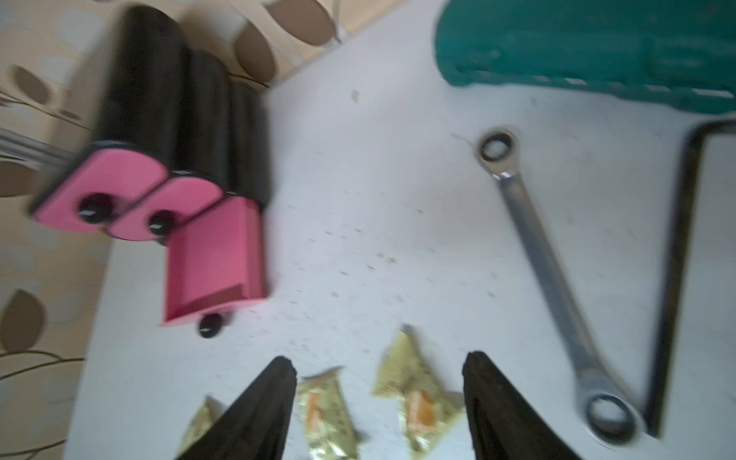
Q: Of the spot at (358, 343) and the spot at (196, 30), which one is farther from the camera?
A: the spot at (196, 30)
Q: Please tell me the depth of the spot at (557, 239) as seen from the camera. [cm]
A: about 21.4 centimeters
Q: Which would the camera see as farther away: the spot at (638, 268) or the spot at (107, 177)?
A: the spot at (107, 177)
